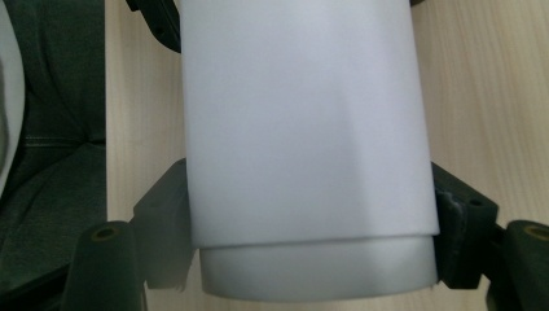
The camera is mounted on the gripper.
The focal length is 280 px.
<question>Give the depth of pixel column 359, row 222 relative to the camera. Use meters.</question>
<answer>Depth: 0.065 meters.</answer>
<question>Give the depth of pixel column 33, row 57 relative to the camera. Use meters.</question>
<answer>Depth: 0.302 meters.</answer>
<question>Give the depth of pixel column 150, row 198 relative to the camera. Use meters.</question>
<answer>Depth: 0.077 meters.</answer>
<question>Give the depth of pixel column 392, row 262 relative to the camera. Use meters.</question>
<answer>Depth: 0.066 meters.</answer>
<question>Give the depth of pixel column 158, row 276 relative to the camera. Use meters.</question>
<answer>Depth: 0.073 meters.</answer>
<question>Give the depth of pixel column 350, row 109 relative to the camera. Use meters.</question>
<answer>Depth: 0.068 meters.</answer>
